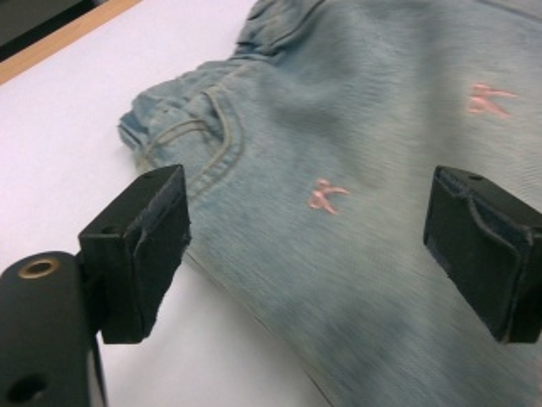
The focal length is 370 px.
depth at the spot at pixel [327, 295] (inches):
6.1
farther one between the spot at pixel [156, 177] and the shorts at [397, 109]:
shorts at [397, 109]
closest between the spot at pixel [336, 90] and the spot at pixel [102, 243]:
spot at pixel [102, 243]
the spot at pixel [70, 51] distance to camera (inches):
14.0
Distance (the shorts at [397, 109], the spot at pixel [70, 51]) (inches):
12.4
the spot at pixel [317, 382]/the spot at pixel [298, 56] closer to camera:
spot at pixel [317, 382]
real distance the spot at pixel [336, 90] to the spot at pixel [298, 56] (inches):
1.8
